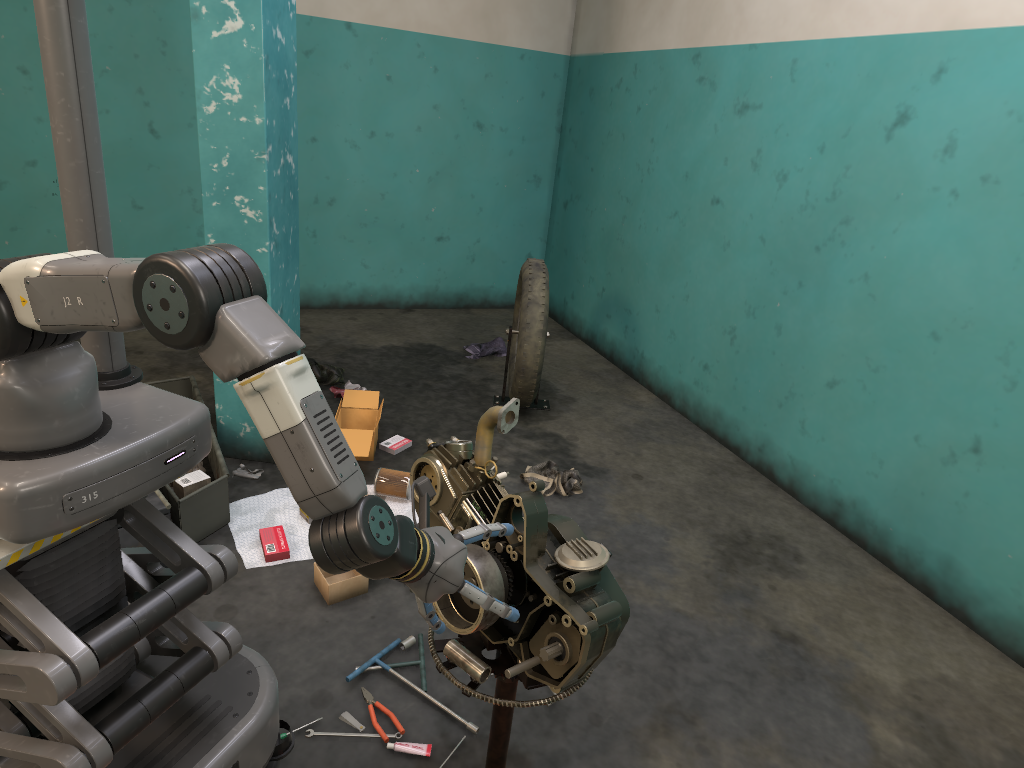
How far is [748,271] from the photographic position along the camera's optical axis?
2487 millimetres

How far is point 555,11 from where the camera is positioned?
11.765 feet

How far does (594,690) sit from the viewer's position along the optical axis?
1449 millimetres

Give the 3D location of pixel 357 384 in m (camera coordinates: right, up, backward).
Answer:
(-0.638, -0.002, -2.769)

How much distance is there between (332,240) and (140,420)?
2.935 m

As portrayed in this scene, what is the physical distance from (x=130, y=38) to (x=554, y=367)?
2.413m

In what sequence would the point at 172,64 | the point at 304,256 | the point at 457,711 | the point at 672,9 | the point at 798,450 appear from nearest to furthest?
the point at 457,711 < the point at 798,450 < the point at 672,9 < the point at 172,64 < the point at 304,256

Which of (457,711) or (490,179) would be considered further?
(490,179)

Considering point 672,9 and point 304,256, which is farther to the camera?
point 304,256

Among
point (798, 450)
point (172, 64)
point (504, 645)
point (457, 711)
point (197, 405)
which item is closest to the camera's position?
point (197, 405)

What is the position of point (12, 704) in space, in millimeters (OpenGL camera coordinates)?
(-678, -435, -910)

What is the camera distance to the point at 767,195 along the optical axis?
2.382 m

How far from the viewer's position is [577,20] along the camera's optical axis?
142.04 inches

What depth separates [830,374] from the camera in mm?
2161

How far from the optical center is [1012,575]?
1.672 m

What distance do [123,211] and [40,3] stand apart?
2.829m

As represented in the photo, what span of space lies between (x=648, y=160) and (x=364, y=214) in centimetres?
154.0

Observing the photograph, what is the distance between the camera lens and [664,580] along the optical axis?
71.96 inches

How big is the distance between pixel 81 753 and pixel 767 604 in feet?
5.095

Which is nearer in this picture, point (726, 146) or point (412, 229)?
point (726, 146)

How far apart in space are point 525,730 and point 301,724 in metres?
0.437

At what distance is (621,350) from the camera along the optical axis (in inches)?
131.54

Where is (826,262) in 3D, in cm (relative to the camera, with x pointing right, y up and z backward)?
(101.1, 39.1, -215.6)
